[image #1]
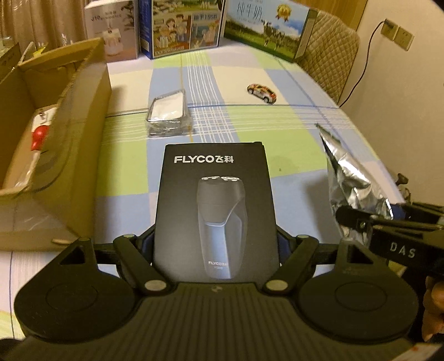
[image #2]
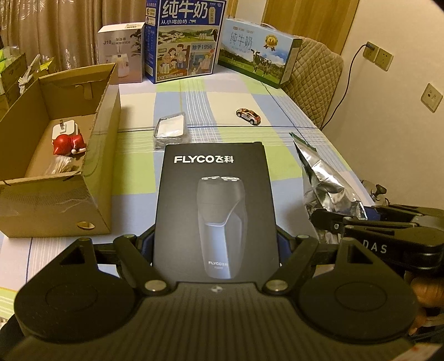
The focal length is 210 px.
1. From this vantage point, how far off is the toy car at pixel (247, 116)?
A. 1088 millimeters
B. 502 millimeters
B.
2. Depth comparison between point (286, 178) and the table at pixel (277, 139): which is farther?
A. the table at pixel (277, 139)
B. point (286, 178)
A.
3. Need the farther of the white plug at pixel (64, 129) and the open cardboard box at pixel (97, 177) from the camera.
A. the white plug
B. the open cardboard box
A.
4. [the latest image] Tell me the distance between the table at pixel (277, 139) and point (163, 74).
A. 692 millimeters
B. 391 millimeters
B.
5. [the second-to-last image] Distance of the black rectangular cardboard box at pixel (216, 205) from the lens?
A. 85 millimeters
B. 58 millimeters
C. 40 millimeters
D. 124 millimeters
D.
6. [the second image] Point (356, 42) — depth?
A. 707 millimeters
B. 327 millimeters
A.
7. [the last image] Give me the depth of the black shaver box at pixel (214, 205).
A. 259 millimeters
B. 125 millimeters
B.
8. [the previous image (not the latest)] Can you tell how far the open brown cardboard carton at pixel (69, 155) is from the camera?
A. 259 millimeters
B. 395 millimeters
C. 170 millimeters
C.
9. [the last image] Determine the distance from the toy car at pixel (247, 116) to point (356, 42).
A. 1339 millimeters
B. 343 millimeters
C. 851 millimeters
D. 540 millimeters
C.
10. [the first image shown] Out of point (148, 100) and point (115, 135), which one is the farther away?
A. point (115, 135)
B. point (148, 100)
B.
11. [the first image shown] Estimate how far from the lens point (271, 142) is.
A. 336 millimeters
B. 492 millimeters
A.
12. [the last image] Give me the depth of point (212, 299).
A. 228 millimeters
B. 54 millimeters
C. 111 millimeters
B.
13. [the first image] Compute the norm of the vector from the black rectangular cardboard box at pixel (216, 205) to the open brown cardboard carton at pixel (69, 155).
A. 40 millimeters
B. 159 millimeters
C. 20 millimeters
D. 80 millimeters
B.
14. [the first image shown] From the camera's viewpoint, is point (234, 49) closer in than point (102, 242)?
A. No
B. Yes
A.
